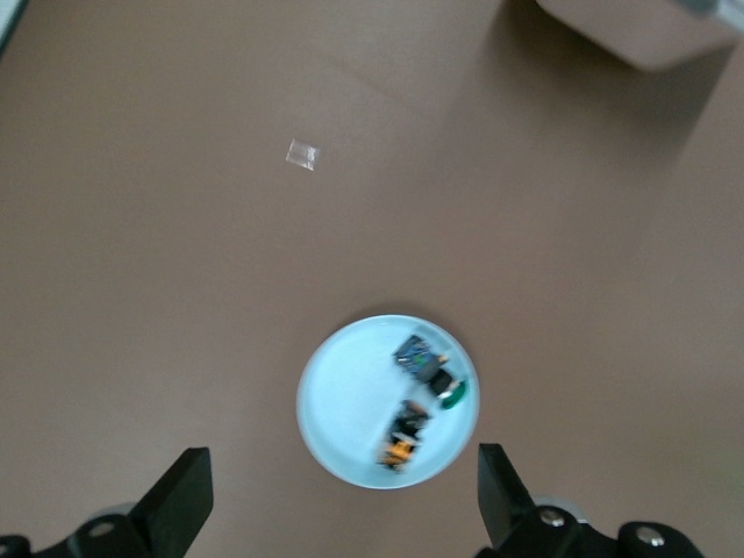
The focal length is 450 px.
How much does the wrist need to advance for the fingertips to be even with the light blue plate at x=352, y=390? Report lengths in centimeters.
30.2
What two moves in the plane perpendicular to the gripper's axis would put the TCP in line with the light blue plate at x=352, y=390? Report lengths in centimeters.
left by 1.5, then down by 7.6
